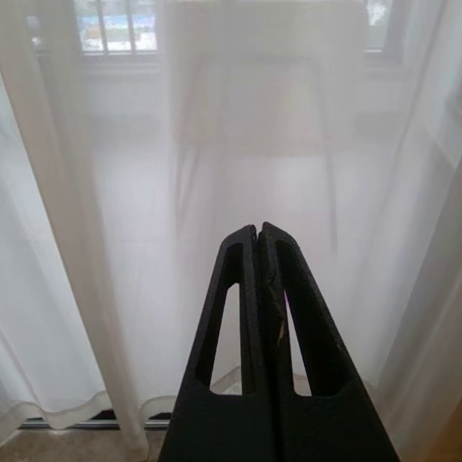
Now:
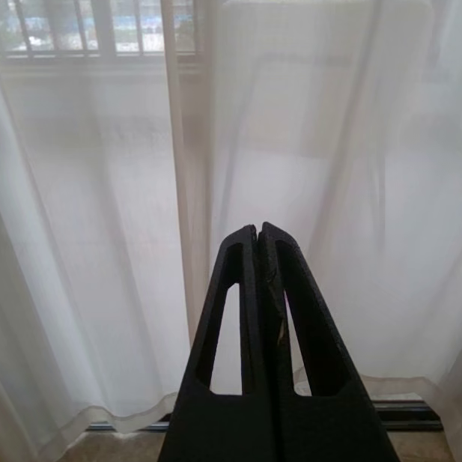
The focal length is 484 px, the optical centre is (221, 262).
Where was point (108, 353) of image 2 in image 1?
[29, 351]
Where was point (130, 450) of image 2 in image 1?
[63, 447]
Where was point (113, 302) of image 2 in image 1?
[24, 300]
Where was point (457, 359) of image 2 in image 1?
[383, 356]
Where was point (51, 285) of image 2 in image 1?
out of view
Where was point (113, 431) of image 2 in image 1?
[48, 429]
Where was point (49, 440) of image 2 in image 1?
out of view
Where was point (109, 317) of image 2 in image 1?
[23, 315]
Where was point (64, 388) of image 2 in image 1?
out of view
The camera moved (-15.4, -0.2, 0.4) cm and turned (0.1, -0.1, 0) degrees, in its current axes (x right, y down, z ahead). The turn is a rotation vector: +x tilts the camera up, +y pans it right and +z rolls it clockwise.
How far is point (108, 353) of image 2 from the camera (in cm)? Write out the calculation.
In image 1: (29, 351)
Lens distortion: small
Corrected for the turn = (29, 351) rotated by (-0.1, 0.1, 0) degrees = (30, 352)
Disparity in x = 30 - 108 = -78 px
Pixels from centre = 30 - 221 = -191 px
Depth = (focal length * move right - pixels from centre * move ahead) / disparity = (484 * (-15.4) - (-191) * 0.4) / (-78) = (-7453.6 - (-76.4)) / (-78) = -7377.2 / (-78) = 94.6 cm
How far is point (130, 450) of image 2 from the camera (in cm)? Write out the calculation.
In image 1: (63, 447)
Lens distortion: small
Corrected for the turn = (63, 447) rotated by (-0.1, 0.1, 0) degrees = (64, 448)
Disparity in x = 64 - 130 = -66 px
Pixels from centre = 64 - 221 = -157 px
Depth = (focal length * move right - pixels from centre * move ahead) / disparity = (484 * (-15.4) - (-157) * 0.4) / (-66) = (-7453.6 - (-62.8)) / (-66) = -7390.8 / (-66) = 112.0 cm
